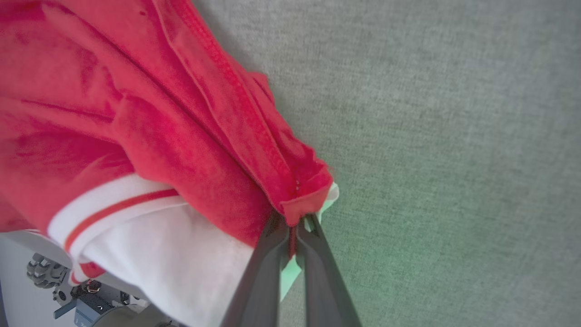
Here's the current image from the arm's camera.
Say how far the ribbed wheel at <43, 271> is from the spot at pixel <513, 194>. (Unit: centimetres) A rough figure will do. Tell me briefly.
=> Approximately 66 cm.
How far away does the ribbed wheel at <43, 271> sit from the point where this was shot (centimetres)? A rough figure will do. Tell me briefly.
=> Looks like 39 cm.
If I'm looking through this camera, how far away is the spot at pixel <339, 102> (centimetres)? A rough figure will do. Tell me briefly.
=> Depth: 9 cm.
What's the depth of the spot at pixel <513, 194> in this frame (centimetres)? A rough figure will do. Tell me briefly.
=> About 9 cm.
